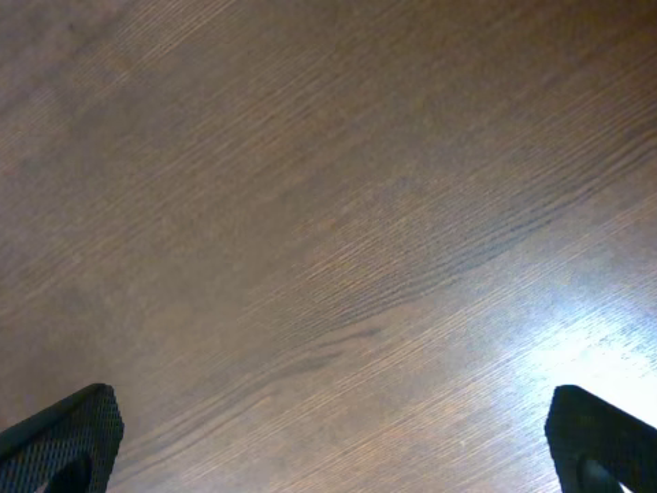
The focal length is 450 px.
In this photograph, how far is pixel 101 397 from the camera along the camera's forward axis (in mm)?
88

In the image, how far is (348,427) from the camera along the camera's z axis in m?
0.364

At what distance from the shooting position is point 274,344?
362 mm

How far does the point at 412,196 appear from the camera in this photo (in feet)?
1.131

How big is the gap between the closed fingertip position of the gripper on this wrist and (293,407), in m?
0.289

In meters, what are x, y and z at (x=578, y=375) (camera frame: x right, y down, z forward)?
(0.198, 0.103, 0.349)

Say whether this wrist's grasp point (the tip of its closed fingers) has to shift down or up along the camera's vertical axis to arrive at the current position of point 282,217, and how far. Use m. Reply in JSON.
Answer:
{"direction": "up", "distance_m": 0.058}

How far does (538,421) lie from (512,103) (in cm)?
25.1

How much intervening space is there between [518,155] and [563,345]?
0.154 m

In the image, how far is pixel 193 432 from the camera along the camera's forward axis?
0.373 m

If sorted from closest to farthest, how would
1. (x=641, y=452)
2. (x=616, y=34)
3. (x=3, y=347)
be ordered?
(x=641, y=452)
(x=616, y=34)
(x=3, y=347)

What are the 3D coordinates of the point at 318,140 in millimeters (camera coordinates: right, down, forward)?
(-8, -83, 346)

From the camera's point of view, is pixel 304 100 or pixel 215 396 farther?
pixel 215 396

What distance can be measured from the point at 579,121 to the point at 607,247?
99 millimetres

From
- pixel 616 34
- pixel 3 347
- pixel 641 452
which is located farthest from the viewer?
pixel 3 347

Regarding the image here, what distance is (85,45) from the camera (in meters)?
0.351

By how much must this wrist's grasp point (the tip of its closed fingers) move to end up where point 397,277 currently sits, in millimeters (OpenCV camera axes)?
(54, -10, 256)

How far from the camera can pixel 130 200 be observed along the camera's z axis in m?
0.359

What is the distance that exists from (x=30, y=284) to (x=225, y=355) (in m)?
0.175

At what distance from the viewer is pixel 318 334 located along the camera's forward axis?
14.14 inches

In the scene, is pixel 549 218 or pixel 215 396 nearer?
pixel 549 218

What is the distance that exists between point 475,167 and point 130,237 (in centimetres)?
28.0

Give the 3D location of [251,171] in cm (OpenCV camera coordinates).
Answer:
(-6.1, -5.9, 35.1)

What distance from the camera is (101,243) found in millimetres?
364

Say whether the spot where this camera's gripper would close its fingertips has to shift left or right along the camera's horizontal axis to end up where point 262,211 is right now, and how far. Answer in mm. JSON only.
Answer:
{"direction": "left", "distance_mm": 53}

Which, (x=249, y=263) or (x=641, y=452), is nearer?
(x=641, y=452)

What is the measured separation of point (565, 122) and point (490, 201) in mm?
81
